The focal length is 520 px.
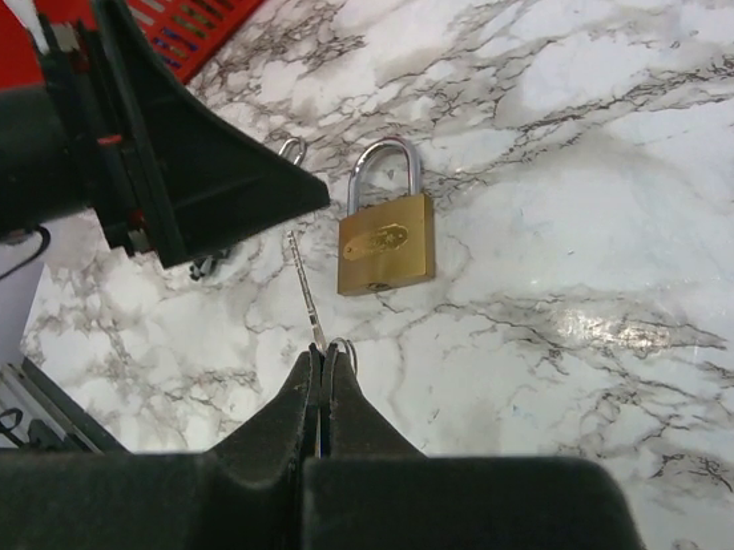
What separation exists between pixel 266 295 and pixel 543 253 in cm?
21.2

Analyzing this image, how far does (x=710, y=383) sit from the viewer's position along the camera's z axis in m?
0.21

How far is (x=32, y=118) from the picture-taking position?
20.1cm

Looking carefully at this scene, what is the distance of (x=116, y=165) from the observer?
207 mm

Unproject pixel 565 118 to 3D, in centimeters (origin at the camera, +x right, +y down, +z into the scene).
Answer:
(10.3, -8.1, 27.6)

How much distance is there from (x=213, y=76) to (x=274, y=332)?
30.7cm

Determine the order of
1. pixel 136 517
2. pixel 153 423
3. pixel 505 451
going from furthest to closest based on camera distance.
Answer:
pixel 153 423 > pixel 505 451 > pixel 136 517

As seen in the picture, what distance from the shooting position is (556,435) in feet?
0.78

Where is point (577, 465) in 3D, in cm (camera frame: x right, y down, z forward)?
(1.4, 1.3, 3.4)

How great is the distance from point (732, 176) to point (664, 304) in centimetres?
6.0

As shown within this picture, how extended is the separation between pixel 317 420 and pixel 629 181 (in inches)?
8.39

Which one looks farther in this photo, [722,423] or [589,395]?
[589,395]

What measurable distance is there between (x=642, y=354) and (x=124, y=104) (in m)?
0.23

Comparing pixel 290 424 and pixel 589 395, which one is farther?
pixel 589 395

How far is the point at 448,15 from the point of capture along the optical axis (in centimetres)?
34.8

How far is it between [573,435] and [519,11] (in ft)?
0.79

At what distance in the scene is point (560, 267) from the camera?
0.26m

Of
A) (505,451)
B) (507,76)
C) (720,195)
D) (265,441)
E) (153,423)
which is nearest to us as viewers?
(265,441)

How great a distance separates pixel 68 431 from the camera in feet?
1.85

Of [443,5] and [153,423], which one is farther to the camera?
[153,423]

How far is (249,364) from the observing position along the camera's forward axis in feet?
1.28

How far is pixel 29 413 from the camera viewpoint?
0.65 meters

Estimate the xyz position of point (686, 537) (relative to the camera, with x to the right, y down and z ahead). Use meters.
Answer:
(0.123, 0.101, 0.199)
